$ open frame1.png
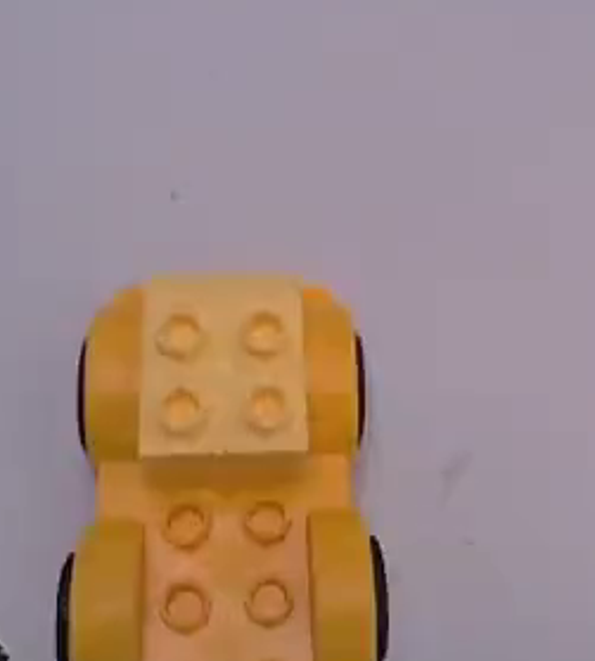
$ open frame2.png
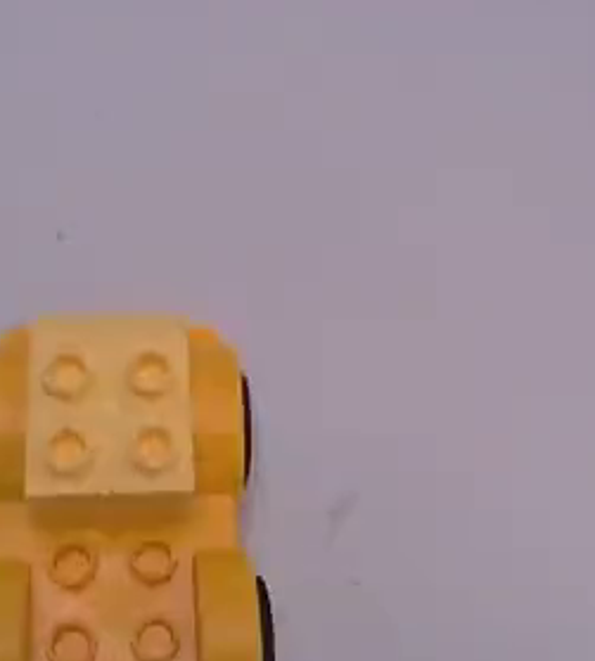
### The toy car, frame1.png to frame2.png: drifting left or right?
Left.

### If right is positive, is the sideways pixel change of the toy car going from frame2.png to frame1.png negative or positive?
Positive.

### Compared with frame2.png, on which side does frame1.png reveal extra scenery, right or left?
Left.

